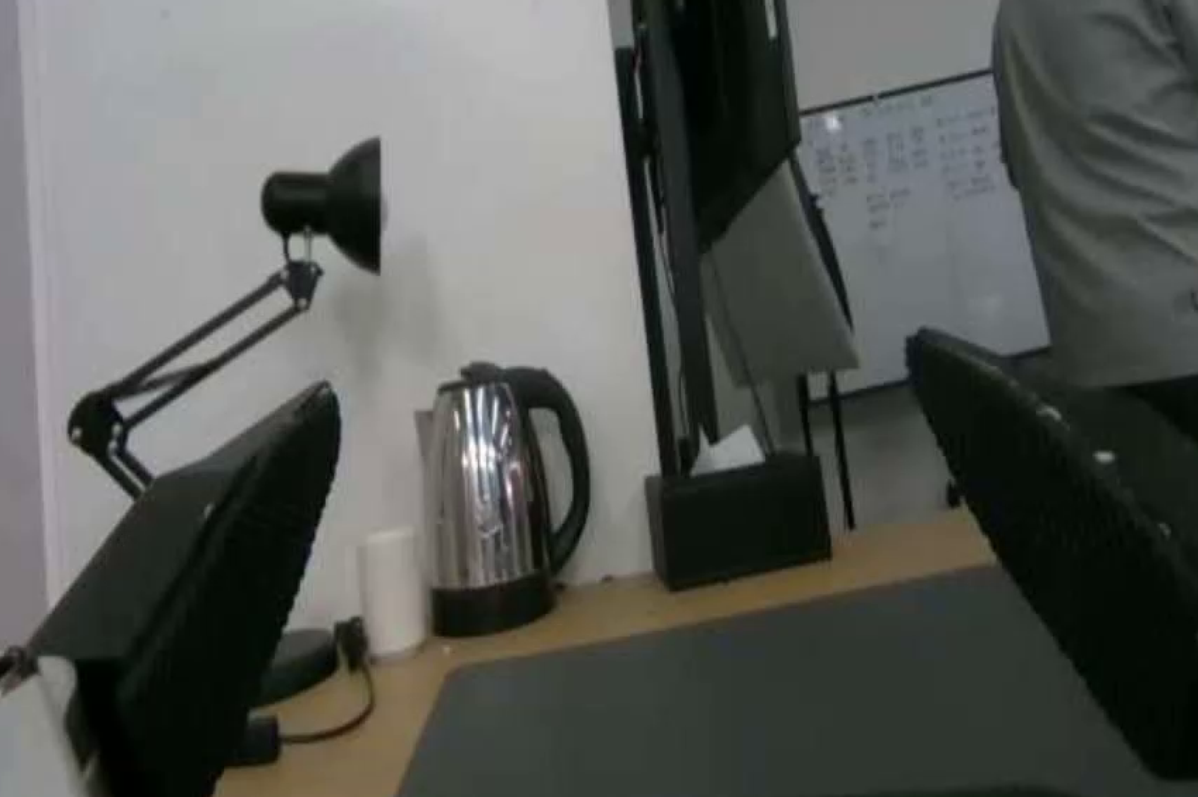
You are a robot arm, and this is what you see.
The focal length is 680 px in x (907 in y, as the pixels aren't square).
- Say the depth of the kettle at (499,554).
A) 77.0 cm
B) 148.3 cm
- A
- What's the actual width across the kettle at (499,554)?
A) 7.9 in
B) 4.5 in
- A
